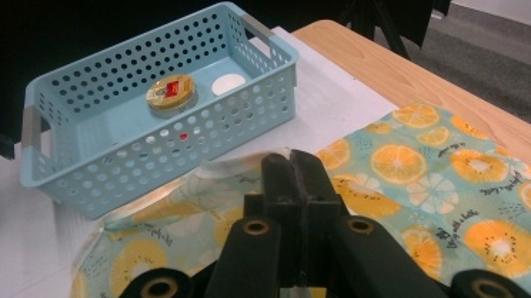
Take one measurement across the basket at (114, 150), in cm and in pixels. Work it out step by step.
Actual span ≈ 29.3 cm
Opposite edges: (22, 170), (282, 40)
Span in pixels = sqrt((282 - 22)^2 + (170 - 40)^2) = 291 px
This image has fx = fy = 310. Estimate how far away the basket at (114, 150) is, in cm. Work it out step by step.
Depth = focal length * actual span / span in pixels = 310 * 29.3 / 291 = 31.2 cm
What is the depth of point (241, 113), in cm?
33.1
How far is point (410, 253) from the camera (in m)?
0.247
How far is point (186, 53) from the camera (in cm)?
47.0
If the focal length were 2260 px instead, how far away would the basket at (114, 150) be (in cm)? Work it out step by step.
Depth = focal length * actual span / span in pixels = 2260 * 29.3 / 291 = 227.6 cm
